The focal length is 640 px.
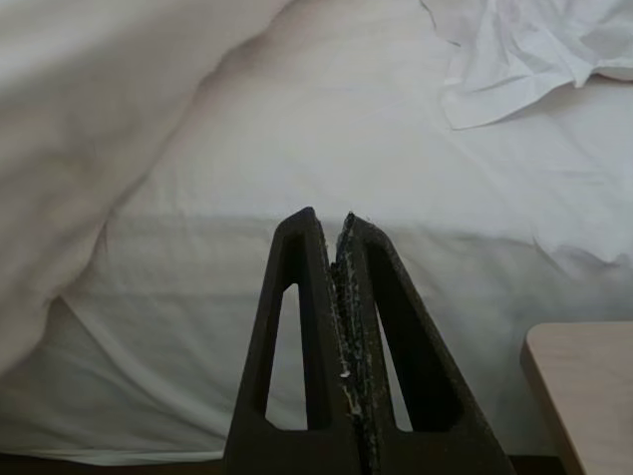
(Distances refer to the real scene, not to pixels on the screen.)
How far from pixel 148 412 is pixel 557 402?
0.991 ft

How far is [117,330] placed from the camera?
456mm

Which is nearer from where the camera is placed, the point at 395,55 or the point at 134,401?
the point at 134,401

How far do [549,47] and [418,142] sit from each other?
0.391 ft

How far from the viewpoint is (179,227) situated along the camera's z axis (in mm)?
430

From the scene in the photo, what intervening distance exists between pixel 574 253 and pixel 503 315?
0.06 m

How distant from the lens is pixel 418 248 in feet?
1.42

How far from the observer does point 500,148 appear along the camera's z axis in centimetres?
46.6

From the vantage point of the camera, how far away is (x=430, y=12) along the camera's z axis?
697 millimetres

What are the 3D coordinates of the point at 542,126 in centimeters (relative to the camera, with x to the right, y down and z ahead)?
(16.3, -8.1, 48.2)

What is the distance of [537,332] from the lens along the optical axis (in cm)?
41.4

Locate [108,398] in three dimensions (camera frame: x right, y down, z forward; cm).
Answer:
(-16.2, 12.4, 49.1)

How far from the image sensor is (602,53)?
500 mm

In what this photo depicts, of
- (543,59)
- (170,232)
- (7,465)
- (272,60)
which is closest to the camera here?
(170,232)

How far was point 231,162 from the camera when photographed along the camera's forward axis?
45.8cm

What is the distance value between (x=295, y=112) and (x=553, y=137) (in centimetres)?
19.0

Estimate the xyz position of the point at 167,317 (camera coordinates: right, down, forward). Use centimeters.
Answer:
(-10.6, 5.6, 45.2)

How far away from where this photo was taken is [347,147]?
46.9 cm

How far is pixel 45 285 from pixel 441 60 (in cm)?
38.2

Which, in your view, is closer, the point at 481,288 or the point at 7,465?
the point at 481,288

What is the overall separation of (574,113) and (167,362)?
355 mm

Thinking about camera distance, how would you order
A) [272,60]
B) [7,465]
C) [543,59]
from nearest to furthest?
1. [543,59]
2. [272,60]
3. [7,465]
